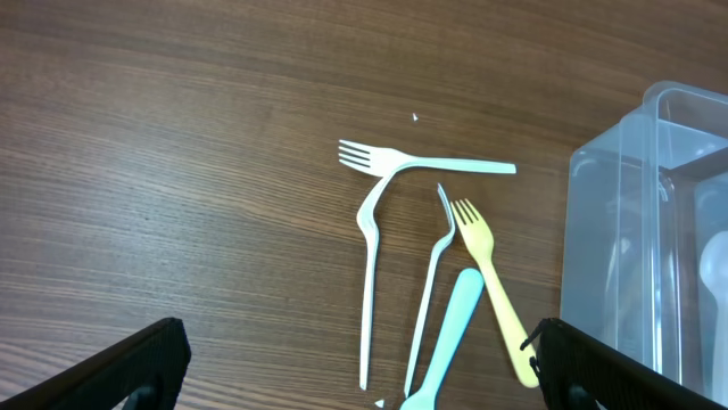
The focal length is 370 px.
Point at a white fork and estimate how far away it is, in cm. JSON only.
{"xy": [378, 161], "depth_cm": 32.4}
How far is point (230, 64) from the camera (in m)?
0.332
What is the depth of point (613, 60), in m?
0.397
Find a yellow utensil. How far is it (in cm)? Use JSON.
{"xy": [476, 232], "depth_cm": 31.6}
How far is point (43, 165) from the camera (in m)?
0.286
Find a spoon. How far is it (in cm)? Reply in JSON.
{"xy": [469, 285], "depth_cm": 30.5}
